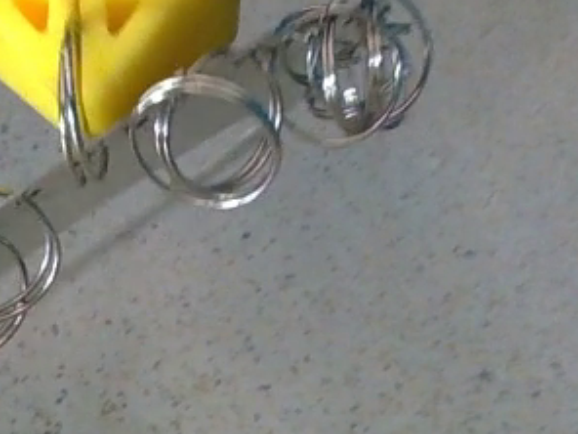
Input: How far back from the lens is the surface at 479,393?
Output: The camera is 31.1cm from the surface at 479,393.
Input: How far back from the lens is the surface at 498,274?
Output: The camera is 35.6cm from the surface at 498,274.
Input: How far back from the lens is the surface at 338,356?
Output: The camera is 30.7cm from the surface at 338,356.
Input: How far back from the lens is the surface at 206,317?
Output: The camera is 30.4cm from the surface at 206,317.
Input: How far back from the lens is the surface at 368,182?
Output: The camera is 37.6cm from the surface at 368,182.
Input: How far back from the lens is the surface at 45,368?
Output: The camera is 27.5cm from the surface at 45,368.
